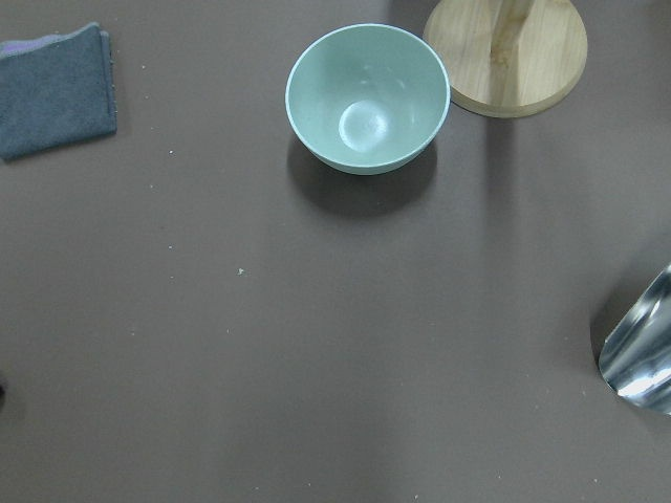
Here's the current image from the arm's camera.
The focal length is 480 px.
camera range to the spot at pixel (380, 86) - 441 mm.
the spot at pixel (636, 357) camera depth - 361 mm.
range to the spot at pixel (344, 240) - 424 mm.
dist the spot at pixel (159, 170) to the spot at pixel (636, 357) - 432 mm.
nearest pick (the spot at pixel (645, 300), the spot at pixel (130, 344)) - The spot at pixel (645, 300).
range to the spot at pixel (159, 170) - 457 mm.
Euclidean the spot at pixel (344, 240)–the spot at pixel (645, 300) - 237 mm.
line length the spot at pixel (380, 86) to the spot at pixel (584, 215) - 211 mm.
